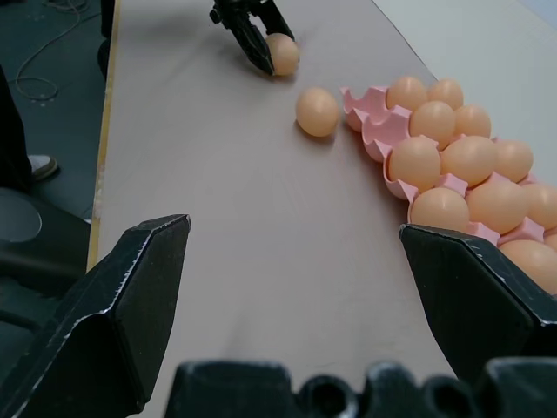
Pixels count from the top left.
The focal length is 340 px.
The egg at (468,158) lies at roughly 272 millimeters from the camera.
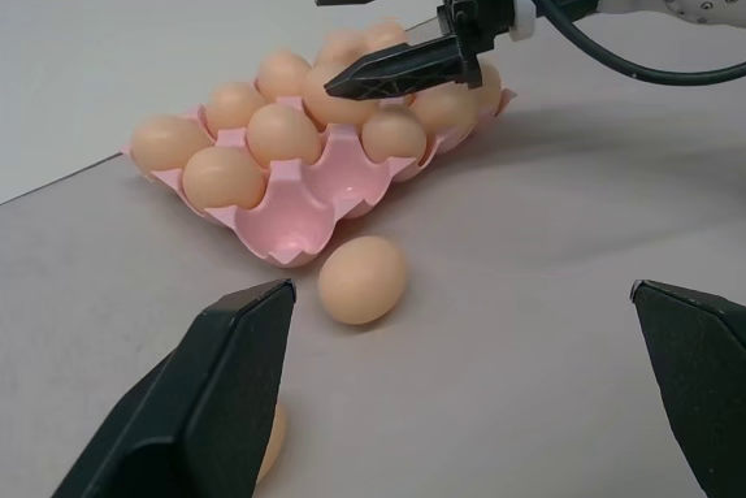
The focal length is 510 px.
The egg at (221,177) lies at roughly 255 millimeters from the camera.
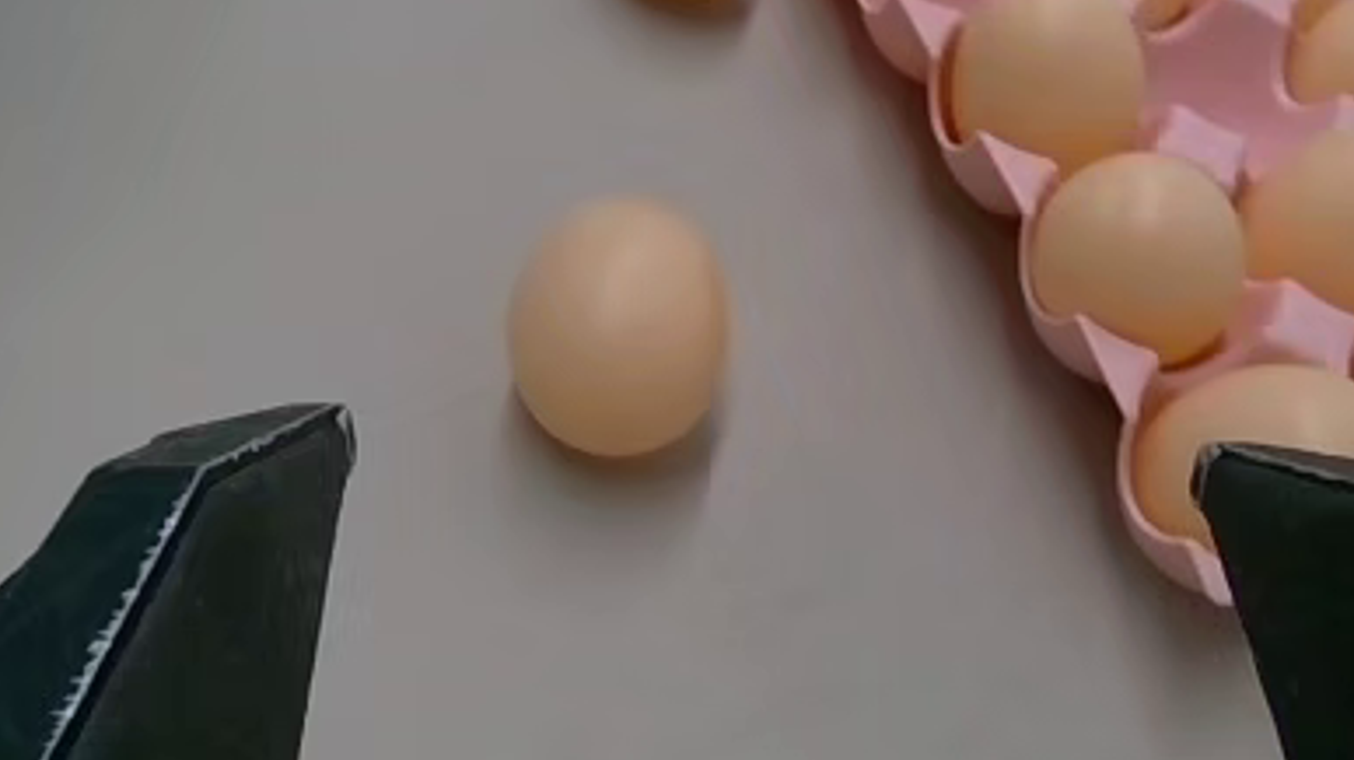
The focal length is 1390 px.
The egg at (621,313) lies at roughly 227 millimeters from the camera.
